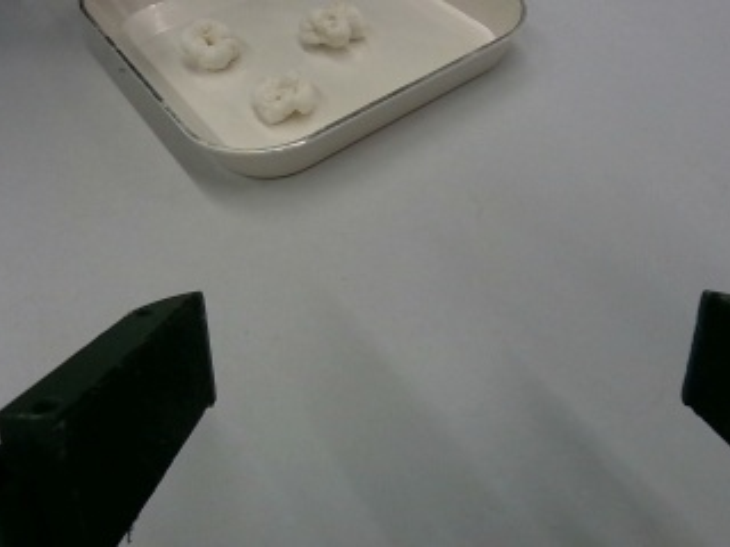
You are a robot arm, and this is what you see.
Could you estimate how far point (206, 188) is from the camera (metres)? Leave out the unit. 0.177
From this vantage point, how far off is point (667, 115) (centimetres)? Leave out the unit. 18.6
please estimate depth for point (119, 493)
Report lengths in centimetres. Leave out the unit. 6.7
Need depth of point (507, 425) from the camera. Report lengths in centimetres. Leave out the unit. 12.3
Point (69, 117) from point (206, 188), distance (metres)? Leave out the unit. 0.073
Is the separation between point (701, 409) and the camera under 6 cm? no
